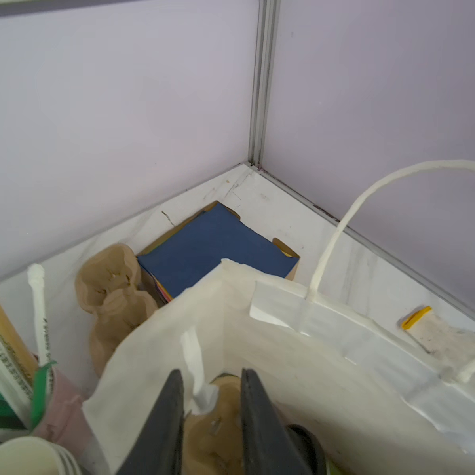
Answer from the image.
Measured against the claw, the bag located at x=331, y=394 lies right.
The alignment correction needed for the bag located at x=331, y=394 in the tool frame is 10 cm to the right and 13 cm down.
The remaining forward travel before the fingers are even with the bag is 8 cm.
